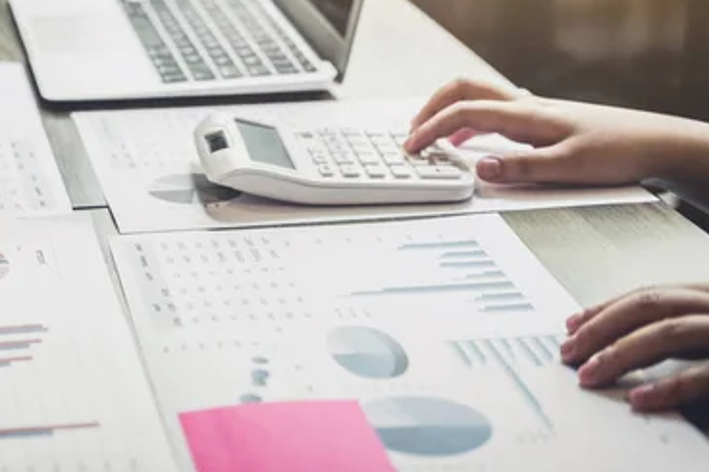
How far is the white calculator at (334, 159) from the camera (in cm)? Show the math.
Opposite edges: (195, 151), (475, 179)
Actual size ≈ 21.6 cm
Size in pixels = √((475 − 195)² + (179 − 151)²) = 281 px
Focal length ≈ 1490 px
Depth = focal length × actual size / size in pixels = 1490 × 21.6 / 281 = 114.5 cm
